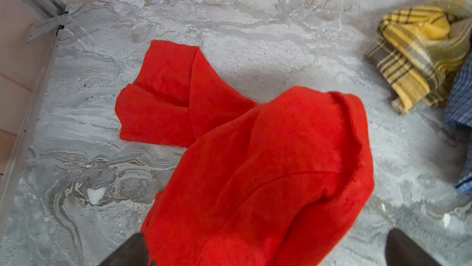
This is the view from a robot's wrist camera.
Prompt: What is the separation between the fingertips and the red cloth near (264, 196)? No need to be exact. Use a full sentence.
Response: The red cloth near (264, 196) lies roughly 6 cm from the fingertips.

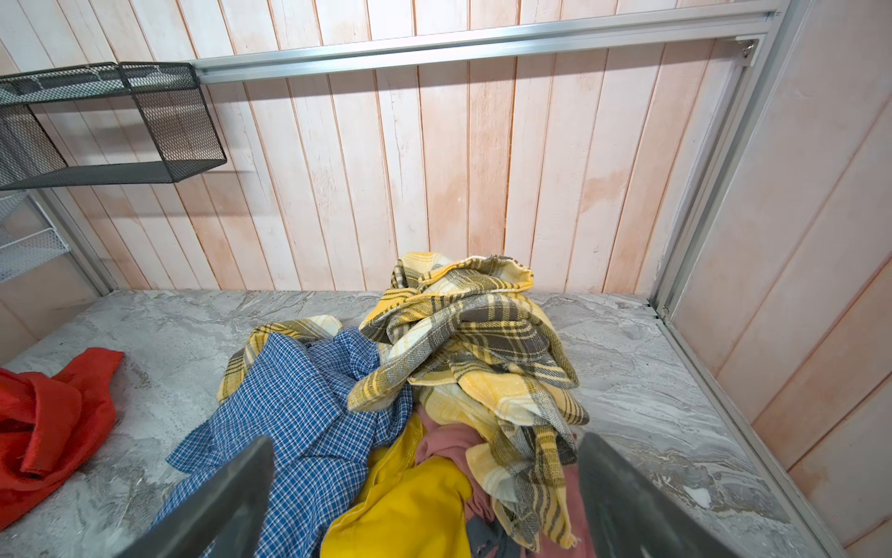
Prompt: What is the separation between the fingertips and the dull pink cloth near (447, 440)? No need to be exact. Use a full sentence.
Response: The dull pink cloth near (447, 440) lies roughly 20 cm from the fingertips.

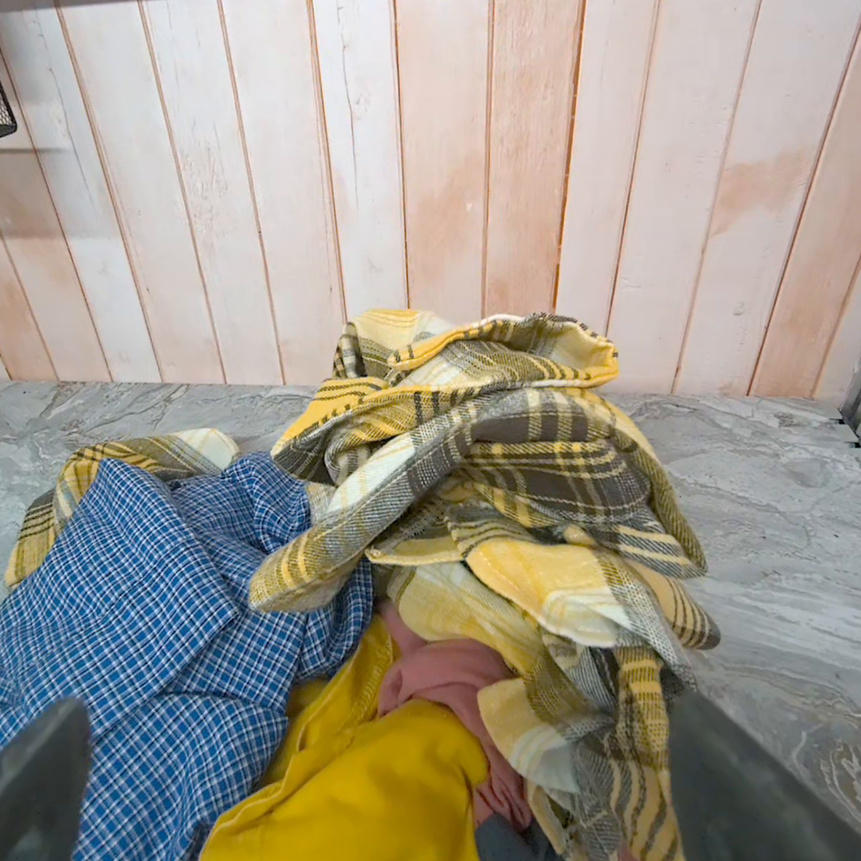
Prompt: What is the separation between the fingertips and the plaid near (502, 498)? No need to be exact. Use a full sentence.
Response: The plaid near (502, 498) lies roughly 18 cm from the fingertips.

